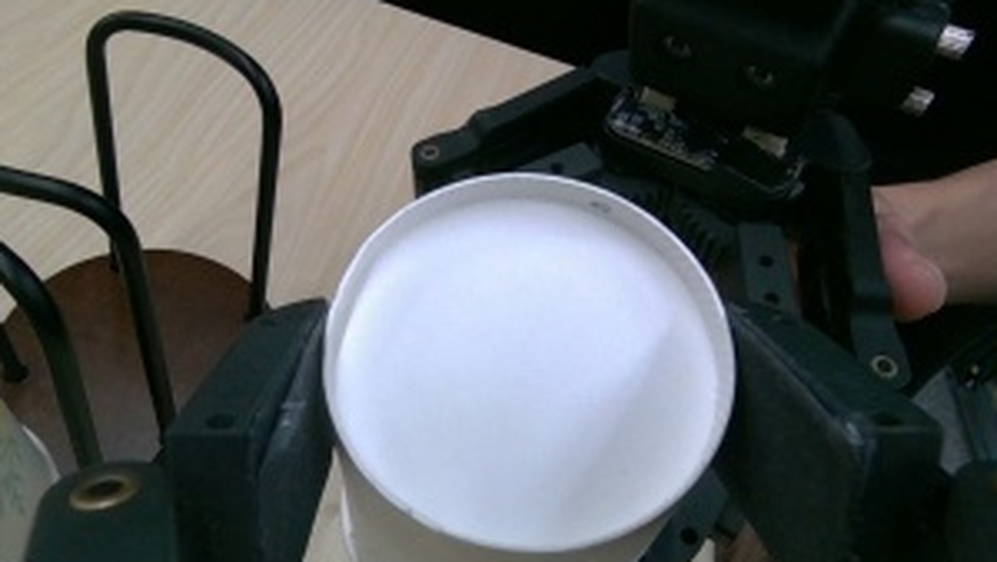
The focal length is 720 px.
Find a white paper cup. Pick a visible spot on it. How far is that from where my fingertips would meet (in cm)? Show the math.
Where the fingertips would meet: pixel (514, 354), depth ≈ 11.4 cm
White paper cup: pixel (533, 364), depth ≈ 9.0 cm
Forward = object depth - fingertip depth = 9.0 - 11.4 = -2.4 cm
Right of the fingertips ≈ 0.0 cm
Down from the fingertips ≈ 0.0 cm
Total distance = √(forward² + right² + down²) = √((-2.4)² + 0.0² + 0.0²) = 2.4 cm
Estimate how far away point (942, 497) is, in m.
0.069
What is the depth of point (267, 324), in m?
0.095
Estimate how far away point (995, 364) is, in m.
1.402
